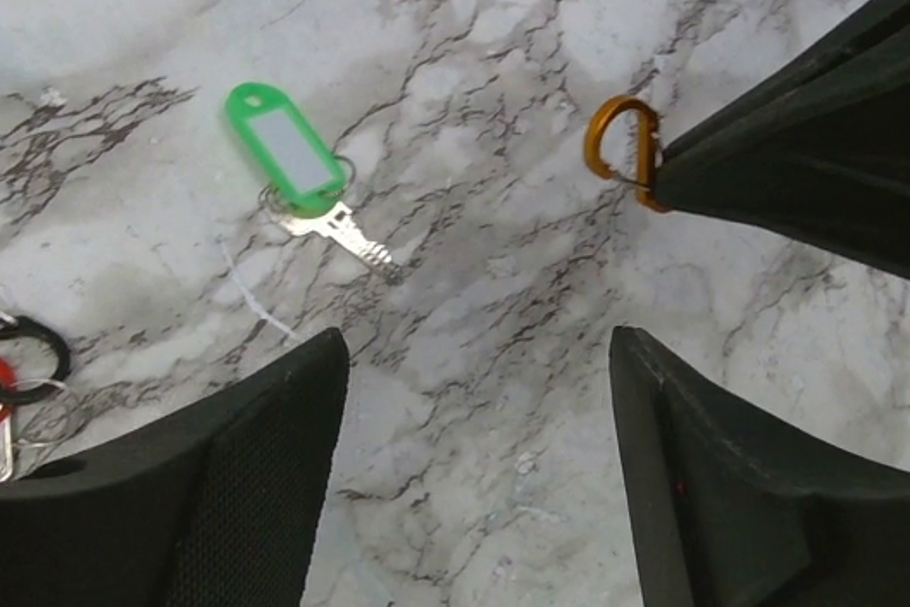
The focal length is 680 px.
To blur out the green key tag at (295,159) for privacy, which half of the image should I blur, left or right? left
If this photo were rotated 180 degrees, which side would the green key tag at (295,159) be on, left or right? right
